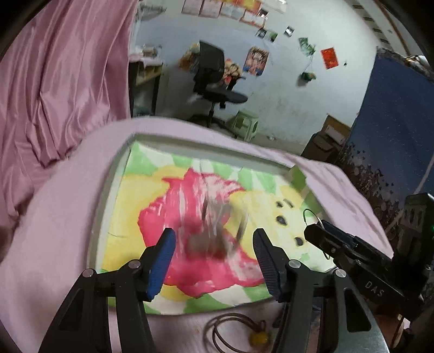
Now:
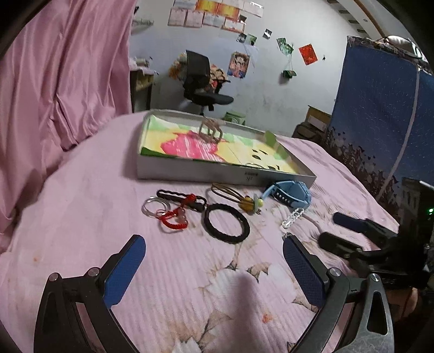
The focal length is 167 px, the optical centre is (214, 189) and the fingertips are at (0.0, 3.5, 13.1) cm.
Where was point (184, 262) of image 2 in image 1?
out of view
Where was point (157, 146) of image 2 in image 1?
[132, 222]
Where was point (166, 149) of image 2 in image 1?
[147, 229]
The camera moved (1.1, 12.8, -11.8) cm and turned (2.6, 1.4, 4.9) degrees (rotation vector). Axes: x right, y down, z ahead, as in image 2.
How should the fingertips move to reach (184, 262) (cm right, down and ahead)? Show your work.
Match in image 1: out of view, so can't triangulate
Depth ≈ 11.9 cm
Right of the camera ≈ -2.3 cm
Down from the camera ≈ 5.6 cm
Offset = (right, down, depth) - fingertips = (-2.3, 5.6, 11.9) - (0.0, 3.5, 13.1) = (-2.3, 2.1, -1.2) cm
Would closing now pinch that exact spot? no
